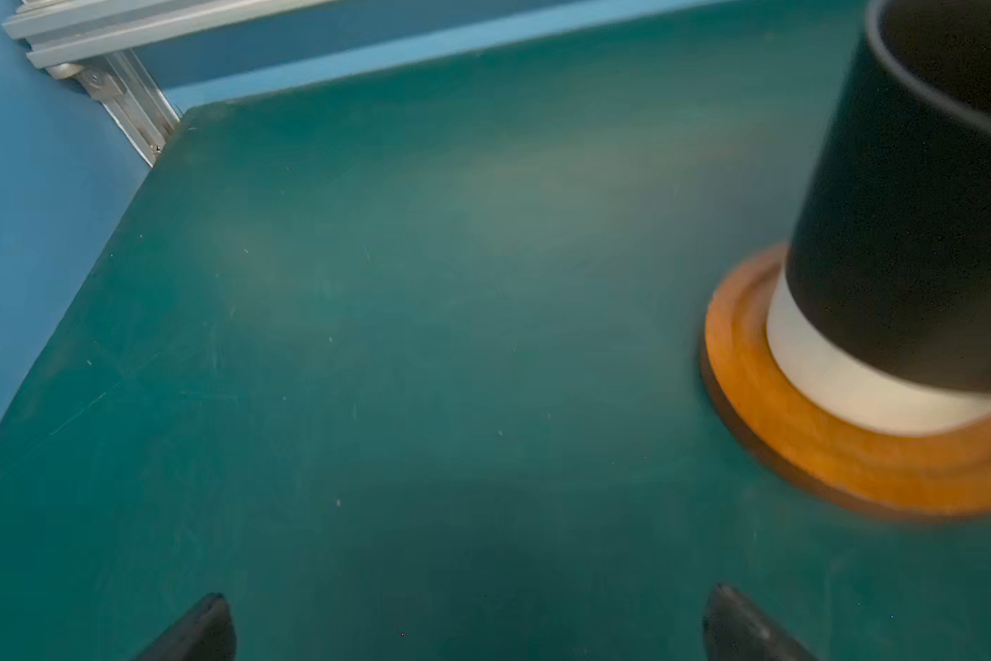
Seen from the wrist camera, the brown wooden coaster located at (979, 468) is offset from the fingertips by 0.161 meters right.
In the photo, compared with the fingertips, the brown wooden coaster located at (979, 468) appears higher.
